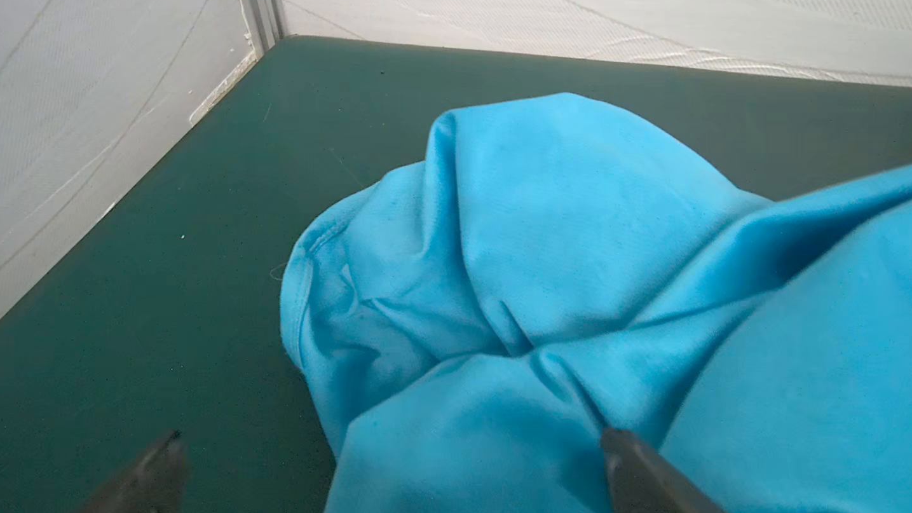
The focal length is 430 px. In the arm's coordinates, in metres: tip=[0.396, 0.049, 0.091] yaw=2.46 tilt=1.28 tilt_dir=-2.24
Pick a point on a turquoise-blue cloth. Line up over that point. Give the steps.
Turquoise-blue cloth: at (555, 286)
Spot straight below the gripper: (398, 511)
Gap right in the image ≈ 0.060 m
Gap up in the image ≈ 0.067 m
Image right, in the arm's axes = (cos(yaw), sin(yaw)) = (cos(2.46), sin(2.46)) = (-0.777, 0.630)
Image up, in the arm's axes = (-sin(yaw), cos(yaw)) = (-0.630, -0.777)
Move = gap right * image right + gap up * image up = 0.060 * (-0.777, 0.630) + 0.067 * (-0.630, -0.777) = (-0.089, -0.014) m
Goal = tip + move = (0.396, 0.049) + (-0.089, -0.014) = (0.307, 0.035) m
Distance to move = sqrt((-0.089)^2 + (-0.014)^2) = 0.090 m
Lined up before moving (within 0.02 m)? 0.090 >= 0.02, so no
